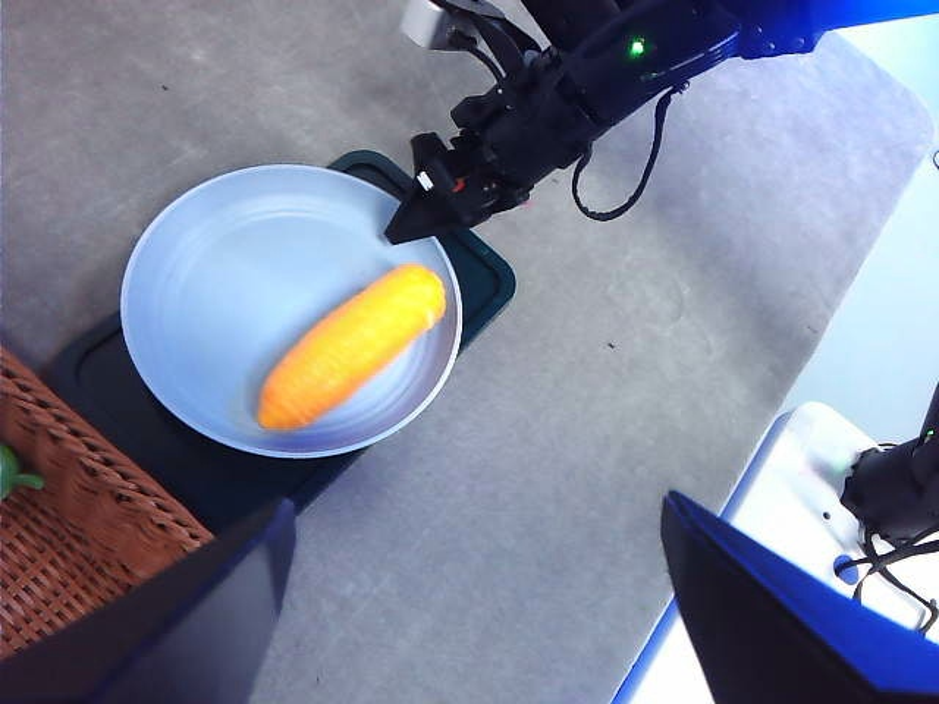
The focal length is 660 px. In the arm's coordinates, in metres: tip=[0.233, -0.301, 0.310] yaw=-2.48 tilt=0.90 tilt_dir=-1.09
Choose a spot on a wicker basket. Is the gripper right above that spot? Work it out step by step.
Wicker basket: at (82, 539)
Spot straight below the gripper: (372, 661)
Gap right in the picture ≈ -0.154 m
Gap up in the picture ≈ 0.055 m
Picture right, in the arm's axes = (cos(yaw), sin(yaw)) = (cos(-2.48), sin(-2.48)) = (-0.789, -0.614)
Picture up, in the arm's axes = (-sin(yaw), cos(yaw)) = (0.614, -0.789)
Move = gap right * picture right + gap up * picture up = -0.154 * (-0.789, -0.614) + 0.055 * (0.614, -0.789) = (0.155, 0.051) m
Goal = tip + move = (0.233, -0.301) + (0.155, 0.051) = (0.388, -0.250) m
Distance to move = sqrt(0.155^2 + 0.051^2) = 0.163 m
Lined up (within 0.02 m)? 0.163 >= 0.02, so no
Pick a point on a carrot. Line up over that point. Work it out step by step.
Carrot: at (360, 338)
Spot straight below the gripper: (372, 661)
Gap right in the picture ≈ -0.023 m
Gap up in the picture ≈ 0.175 m
Picture right, in the arm's axes = (cos(yaw), sin(yaw)) = (cos(-2.48), sin(-2.48)) = (-0.789, -0.614)
Picture up, in the arm's axes = (-sin(yaw), cos(yaw)) = (0.614, -0.789)
Move = gap right * picture right + gap up * picture up = -0.023 * (-0.789, -0.614) + 0.175 * (0.614, -0.789) = (0.126, -0.124) m
Goal = tip + move = (0.233, -0.301) + (0.126, -0.124) = (0.359, -0.425) m
Distance to move = sqrt(0.126^2 + (-0.124)^2) = 0.177 m
Lined up to begin with (within 0.02 m)? 0.177 >= 0.02, so no
